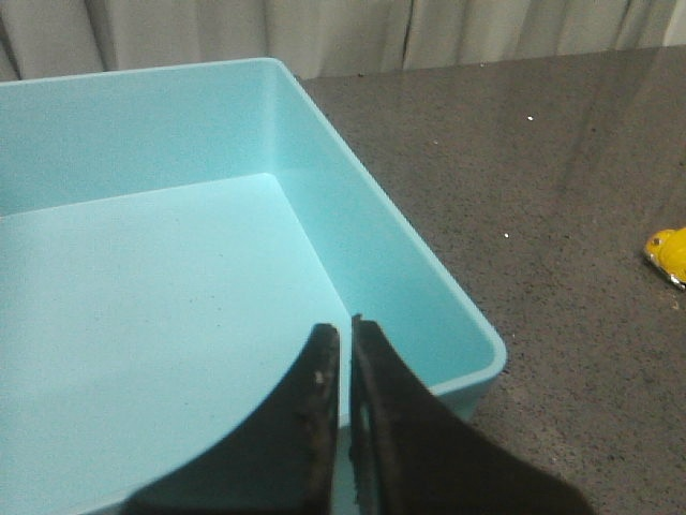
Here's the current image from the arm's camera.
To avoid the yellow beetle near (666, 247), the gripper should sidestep left.
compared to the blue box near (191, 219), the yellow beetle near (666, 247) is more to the right in this shot.
